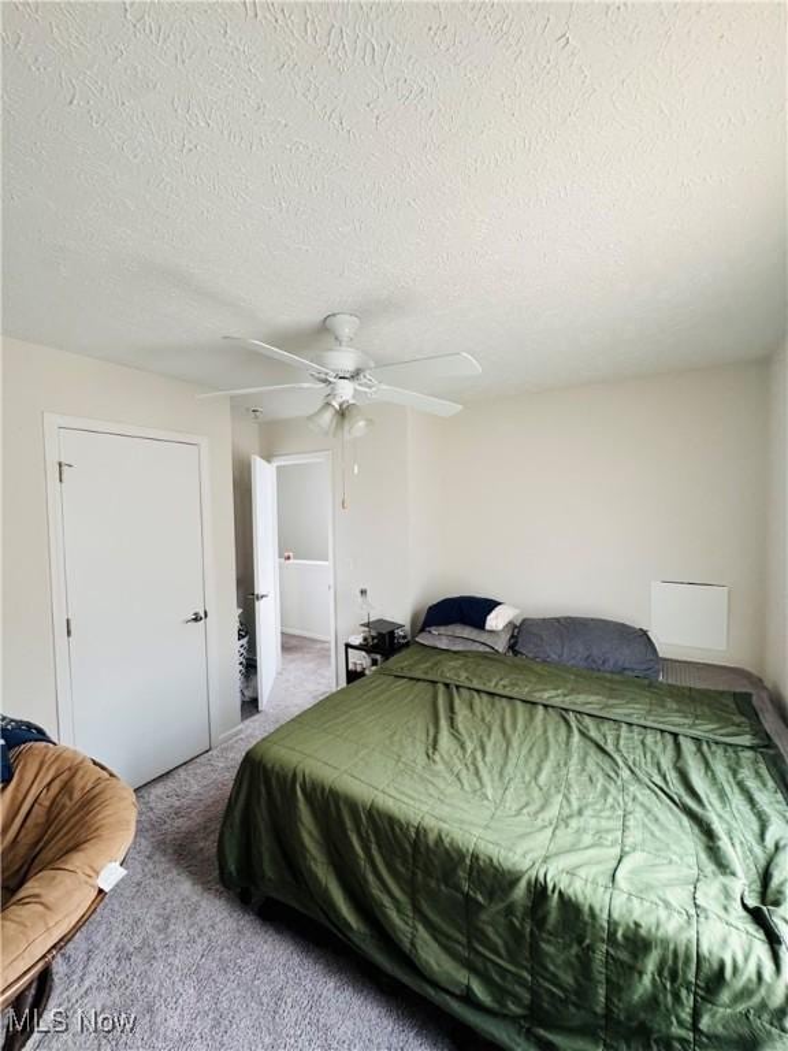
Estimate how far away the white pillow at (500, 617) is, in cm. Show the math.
Endpoints: (484, 629), (519, 609)
Real size ≈ 27.9 cm
Size in the image = √((519 − 484)² + (629 − 609)²) = 40 px
Focal length ≈ 450 px
Distance = focal length × real size / size in the image = 450 × 27.9 / 40 = 313.9 cm
